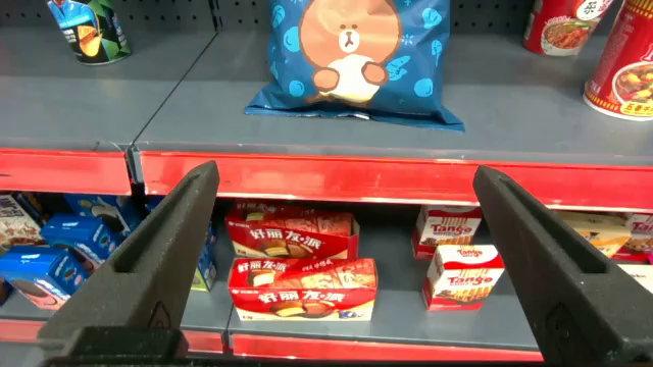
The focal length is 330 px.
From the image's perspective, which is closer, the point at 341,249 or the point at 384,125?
the point at 384,125

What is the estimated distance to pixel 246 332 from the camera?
0.60 m

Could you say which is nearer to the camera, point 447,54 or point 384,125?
point 384,125

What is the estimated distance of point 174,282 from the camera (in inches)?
3.38

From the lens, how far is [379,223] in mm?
745

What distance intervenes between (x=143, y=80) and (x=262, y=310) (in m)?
0.41

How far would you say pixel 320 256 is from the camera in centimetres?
64.5

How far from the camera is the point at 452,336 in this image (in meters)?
0.59

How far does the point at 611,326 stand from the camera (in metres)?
0.07

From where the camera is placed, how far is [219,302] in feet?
2.08

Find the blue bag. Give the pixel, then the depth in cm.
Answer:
[352, 56], 30.1 cm

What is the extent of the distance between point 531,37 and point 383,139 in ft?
1.00

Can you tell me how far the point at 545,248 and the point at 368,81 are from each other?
249mm

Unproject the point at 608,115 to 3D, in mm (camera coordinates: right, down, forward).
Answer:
(284, -69, 329)

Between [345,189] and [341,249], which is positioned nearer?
[345,189]

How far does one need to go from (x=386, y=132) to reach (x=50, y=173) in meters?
0.32

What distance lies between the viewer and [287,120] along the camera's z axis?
332 mm

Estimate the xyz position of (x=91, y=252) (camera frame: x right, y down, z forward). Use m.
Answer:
(-0.421, 0.123, 0.595)
